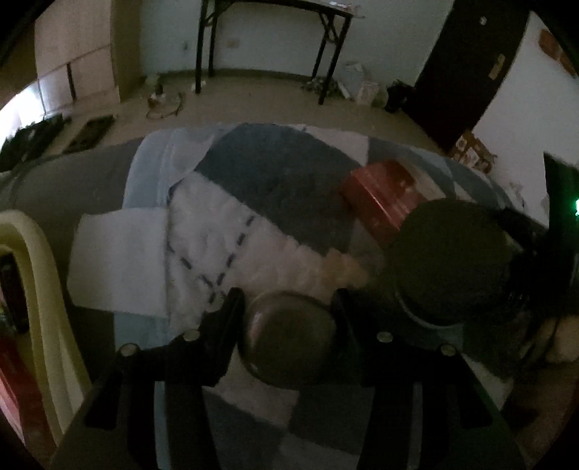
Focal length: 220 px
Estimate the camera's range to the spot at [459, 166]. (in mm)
254 millimetres
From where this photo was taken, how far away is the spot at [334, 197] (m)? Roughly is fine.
0.16 metres
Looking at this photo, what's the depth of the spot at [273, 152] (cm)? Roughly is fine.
17 centimetres
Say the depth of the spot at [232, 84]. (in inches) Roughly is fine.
51 inches
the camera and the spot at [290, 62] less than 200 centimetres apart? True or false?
true
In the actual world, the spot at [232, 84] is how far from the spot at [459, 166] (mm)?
1577 millimetres
